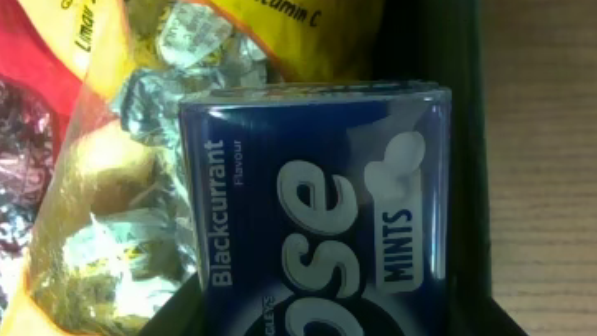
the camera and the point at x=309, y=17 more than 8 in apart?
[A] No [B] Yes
A
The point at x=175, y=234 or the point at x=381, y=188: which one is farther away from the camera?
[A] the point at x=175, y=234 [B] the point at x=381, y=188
A
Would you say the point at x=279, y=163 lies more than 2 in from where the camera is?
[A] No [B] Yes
B
